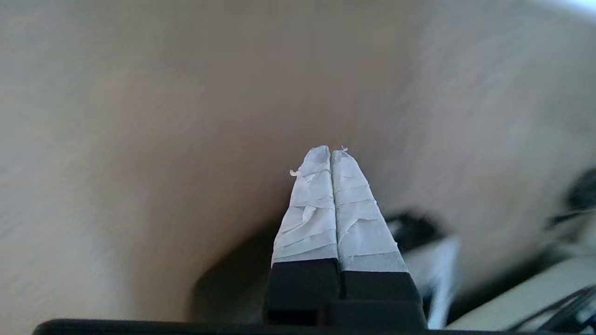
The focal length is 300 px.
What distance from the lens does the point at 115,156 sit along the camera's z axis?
16.79 inches

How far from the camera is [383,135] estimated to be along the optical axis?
682 mm

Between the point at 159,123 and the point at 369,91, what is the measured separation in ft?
1.29

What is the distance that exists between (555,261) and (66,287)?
2.27m

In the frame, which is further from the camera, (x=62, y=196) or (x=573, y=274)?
(x=573, y=274)

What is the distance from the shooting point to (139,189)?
463 mm

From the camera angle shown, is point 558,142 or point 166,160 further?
point 558,142

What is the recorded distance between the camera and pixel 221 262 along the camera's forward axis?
0.61 meters

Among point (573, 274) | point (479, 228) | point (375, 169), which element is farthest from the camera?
point (573, 274)

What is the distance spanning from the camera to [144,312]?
56.7cm

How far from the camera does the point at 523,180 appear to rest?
4.003 ft

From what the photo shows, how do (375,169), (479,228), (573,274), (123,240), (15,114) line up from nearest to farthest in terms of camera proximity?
(15,114) → (123,240) → (375,169) → (479,228) → (573,274)

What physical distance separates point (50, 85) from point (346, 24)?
43.6 centimetres

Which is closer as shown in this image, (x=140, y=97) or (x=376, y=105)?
(x=140, y=97)

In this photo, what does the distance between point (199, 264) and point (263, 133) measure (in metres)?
0.28

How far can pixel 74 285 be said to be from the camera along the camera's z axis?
1.564ft

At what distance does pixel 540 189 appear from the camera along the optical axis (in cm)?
135.2

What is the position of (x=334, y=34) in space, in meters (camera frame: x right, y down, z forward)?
(0.061, -0.235, 0.514)

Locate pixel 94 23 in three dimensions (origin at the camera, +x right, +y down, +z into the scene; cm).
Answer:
(-23.9, -17.6, 35.5)

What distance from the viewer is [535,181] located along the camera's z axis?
1.29 m

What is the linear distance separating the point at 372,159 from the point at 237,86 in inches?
14.36

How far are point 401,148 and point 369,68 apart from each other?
0.24 metres

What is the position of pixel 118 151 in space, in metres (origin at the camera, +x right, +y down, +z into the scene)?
(-0.252, -0.029, 0.426)
